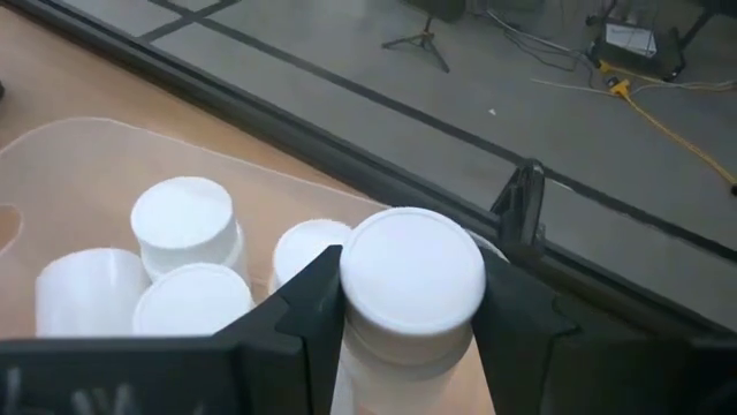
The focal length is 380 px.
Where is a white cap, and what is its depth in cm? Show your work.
Location: (198, 299)
Edges: (140, 301), (251, 297)
Span in the image = √((251 − 140)² + (301 − 297)²) = 111 px
Actual span ≈ 3.6 cm
Distance from the camera = focal length × actual span / span in the image = 380 × 3.6 / 111 = 12.3 cm
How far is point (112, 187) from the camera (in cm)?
23.2
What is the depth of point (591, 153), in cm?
179.4
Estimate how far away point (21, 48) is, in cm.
29.3
